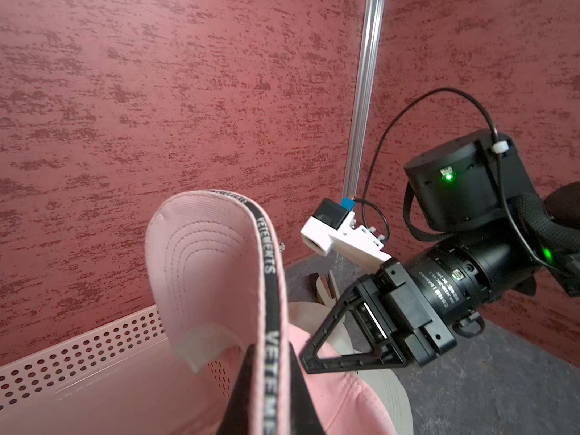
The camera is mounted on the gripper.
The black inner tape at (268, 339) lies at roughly 0.063 meters from the camera.
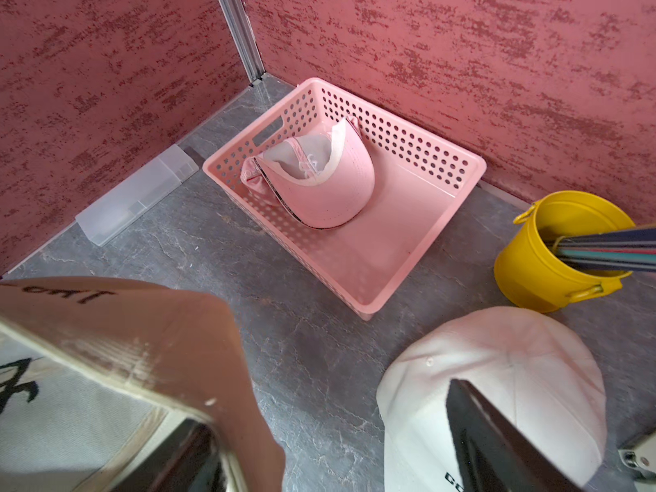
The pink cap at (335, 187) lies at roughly 0.452 meters from the camera.
